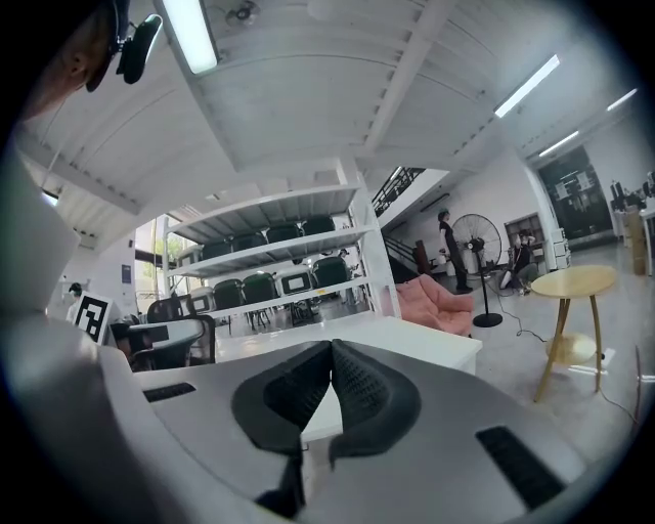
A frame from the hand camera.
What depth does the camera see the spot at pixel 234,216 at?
1361 millimetres

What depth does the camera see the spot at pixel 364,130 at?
1803 millimetres

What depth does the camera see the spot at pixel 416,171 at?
4167 millimetres

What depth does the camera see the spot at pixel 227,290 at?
1279 millimetres

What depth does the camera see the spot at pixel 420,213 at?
5217 millimetres

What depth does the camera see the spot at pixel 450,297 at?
1475 millimetres

